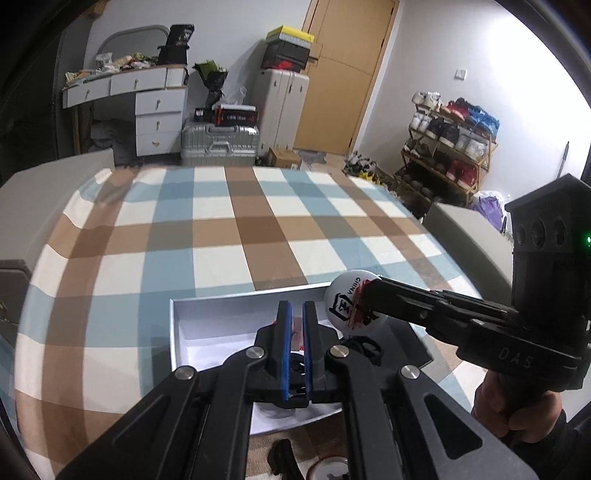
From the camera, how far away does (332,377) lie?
0.070 m

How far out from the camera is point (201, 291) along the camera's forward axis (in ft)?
0.724

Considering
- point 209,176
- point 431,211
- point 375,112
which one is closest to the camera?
point 209,176

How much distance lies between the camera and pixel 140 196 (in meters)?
0.317

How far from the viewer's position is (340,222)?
15.23 inches

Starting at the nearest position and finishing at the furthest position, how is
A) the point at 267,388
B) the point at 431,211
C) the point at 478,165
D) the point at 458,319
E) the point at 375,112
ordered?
the point at 267,388
the point at 458,319
the point at 431,211
the point at 478,165
the point at 375,112

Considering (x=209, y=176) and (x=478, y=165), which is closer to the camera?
(x=209, y=176)

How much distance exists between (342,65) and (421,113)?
953 millimetres

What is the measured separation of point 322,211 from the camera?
0.400 metres

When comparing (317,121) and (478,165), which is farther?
(317,121)

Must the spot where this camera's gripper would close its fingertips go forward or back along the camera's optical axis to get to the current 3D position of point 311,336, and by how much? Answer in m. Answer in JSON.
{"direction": "back", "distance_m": 0.043}

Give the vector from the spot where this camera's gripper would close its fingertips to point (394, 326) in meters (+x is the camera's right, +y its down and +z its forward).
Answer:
(0.089, 0.032, 0.053)

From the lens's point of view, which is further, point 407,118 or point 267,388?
point 407,118

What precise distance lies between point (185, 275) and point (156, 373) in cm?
11.5

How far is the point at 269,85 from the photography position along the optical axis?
1.186m

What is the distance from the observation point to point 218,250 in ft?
0.885

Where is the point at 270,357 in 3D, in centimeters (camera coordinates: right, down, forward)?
(-1.0, 3.9, 7.7)

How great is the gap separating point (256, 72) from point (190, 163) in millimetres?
1063

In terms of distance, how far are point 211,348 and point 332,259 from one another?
195 mm

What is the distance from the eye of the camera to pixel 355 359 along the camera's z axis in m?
0.073

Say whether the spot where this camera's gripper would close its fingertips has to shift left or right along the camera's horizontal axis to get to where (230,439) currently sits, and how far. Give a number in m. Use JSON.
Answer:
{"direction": "left", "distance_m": 0.016}

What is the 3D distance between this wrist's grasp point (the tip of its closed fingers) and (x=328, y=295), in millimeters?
28

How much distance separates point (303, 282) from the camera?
264 mm

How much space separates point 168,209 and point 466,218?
0.696 meters

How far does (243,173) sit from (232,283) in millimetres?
291

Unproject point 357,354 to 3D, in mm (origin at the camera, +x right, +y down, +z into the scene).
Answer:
(22, 38, 76)

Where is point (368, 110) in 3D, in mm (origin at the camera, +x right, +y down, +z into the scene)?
(775, -1516, 2001)
